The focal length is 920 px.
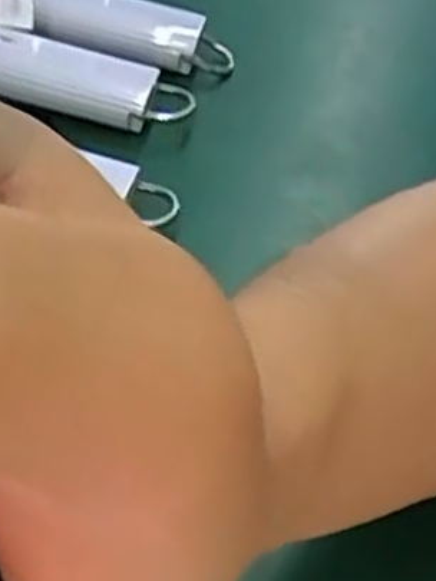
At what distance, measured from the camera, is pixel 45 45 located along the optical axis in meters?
0.512

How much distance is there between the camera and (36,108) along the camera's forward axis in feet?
1.699

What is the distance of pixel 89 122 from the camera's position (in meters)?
0.515

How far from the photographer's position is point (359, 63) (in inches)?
23.88

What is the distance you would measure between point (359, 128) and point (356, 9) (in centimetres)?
15.0

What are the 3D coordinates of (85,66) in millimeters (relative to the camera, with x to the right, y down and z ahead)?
(-72, -120, 511)

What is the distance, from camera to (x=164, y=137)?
518 millimetres

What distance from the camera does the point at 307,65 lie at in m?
0.596

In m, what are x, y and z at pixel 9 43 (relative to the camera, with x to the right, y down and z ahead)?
(-0.112, -0.131, 0.507)

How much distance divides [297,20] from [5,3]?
0.204 m

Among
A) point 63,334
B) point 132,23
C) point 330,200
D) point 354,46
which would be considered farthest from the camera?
point 354,46

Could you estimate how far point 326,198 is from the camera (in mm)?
492

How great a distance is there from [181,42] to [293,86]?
0.074m

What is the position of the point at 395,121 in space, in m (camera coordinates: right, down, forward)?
(0.106, -0.100, 0.567)

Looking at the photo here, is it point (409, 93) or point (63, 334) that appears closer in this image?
point (63, 334)

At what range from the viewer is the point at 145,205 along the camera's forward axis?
45.6 centimetres

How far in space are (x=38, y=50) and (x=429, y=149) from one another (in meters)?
0.231

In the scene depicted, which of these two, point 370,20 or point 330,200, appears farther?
point 370,20

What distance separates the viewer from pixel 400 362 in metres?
0.199

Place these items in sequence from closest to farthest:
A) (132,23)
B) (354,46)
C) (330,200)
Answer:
1. (330,200)
2. (132,23)
3. (354,46)

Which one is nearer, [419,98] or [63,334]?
[63,334]

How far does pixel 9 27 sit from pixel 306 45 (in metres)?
0.196

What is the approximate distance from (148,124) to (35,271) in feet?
1.454
